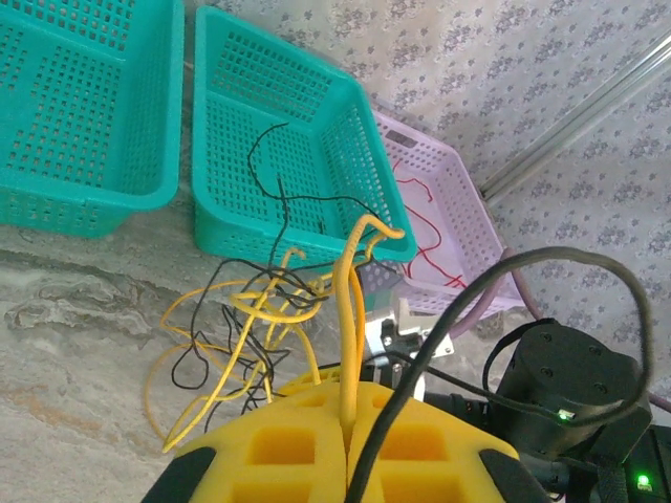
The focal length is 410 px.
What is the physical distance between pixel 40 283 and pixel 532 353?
37.4 cm

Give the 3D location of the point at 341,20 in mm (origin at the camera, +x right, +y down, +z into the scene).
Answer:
(1, -342, 603)

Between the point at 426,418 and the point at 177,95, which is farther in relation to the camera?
the point at 177,95

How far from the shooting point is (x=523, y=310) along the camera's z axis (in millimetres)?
768

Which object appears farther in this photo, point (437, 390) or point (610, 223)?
point (610, 223)

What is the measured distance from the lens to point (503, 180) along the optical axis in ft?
3.208

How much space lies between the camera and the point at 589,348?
0.238m

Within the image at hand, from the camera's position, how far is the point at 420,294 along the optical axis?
1.711 feet

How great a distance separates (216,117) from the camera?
569mm

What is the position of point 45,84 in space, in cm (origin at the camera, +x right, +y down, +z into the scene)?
(-31.9, -18.2, 44.0)

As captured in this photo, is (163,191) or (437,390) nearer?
(163,191)

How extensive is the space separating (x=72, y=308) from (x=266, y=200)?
0.260 meters

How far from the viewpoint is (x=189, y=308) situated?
0.399 m

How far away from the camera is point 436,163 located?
796 millimetres

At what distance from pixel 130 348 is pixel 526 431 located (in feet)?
1.015

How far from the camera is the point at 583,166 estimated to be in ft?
2.783

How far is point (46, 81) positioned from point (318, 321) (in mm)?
399
